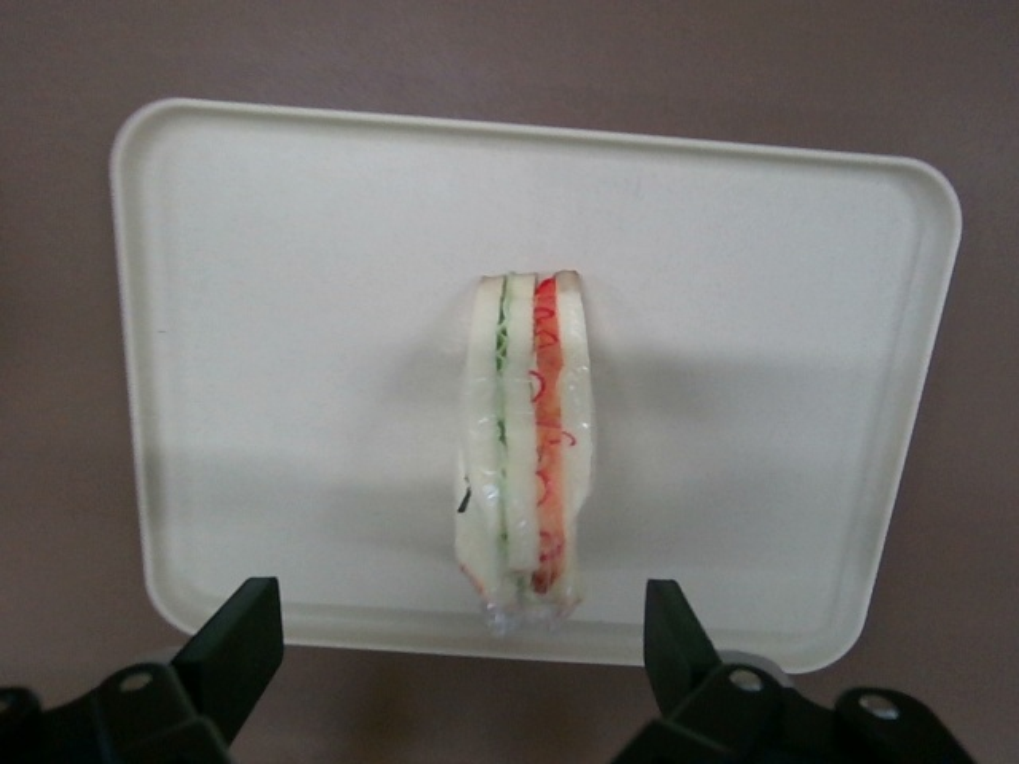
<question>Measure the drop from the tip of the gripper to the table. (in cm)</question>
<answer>14.8</answer>
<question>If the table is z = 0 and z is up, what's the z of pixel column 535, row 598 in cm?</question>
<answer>7.8</answer>
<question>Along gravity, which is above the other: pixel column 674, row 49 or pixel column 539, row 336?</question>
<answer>pixel column 539, row 336</answer>
